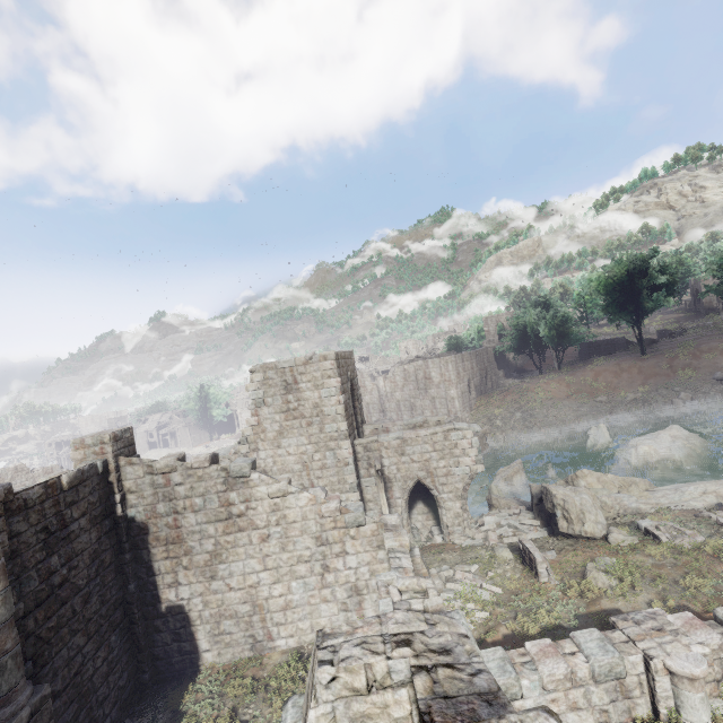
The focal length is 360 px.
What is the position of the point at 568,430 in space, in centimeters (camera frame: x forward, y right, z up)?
(3541, 2030, -680)

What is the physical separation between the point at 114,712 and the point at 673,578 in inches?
684

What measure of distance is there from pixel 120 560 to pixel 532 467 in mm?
29388

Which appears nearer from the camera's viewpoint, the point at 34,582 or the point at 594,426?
the point at 34,582

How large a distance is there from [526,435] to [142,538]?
3461cm

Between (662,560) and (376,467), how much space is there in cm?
1017

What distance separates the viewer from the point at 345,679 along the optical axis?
3.18m

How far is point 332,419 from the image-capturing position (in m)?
17.0

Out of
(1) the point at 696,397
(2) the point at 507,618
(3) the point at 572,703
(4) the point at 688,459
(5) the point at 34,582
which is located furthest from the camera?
(1) the point at 696,397

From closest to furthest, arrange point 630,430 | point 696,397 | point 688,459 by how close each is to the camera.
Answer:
point 688,459 → point 630,430 → point 696,397

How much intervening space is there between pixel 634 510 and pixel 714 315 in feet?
218

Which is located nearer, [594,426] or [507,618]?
[507,618]

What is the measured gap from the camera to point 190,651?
1223cm

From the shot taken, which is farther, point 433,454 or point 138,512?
point 433,454

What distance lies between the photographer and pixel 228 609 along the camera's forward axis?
12.2 metres

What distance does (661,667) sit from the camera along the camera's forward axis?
7.45 m

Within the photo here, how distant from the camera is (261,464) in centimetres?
1747

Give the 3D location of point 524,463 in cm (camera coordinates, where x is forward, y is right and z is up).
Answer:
(3170, 1432, -897)

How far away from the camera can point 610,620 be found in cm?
864

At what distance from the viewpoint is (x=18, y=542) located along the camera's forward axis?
8766 millimetres

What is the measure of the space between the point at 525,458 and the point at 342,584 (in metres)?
25.6

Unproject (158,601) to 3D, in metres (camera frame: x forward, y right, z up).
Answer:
(12.17, -6.83, -8.08)

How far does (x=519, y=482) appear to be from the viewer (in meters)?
26.5
